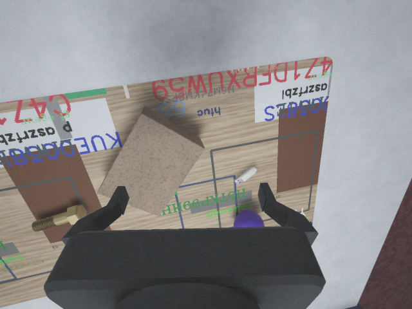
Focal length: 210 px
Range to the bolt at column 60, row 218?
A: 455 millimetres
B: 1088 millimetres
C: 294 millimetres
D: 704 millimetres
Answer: C
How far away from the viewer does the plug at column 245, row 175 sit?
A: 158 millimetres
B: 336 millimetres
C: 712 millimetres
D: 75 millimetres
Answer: B
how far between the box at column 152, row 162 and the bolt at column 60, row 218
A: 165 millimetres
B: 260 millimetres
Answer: A
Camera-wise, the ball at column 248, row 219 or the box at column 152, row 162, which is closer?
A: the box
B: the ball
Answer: A
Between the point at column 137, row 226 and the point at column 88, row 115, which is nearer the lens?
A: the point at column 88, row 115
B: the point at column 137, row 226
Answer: A
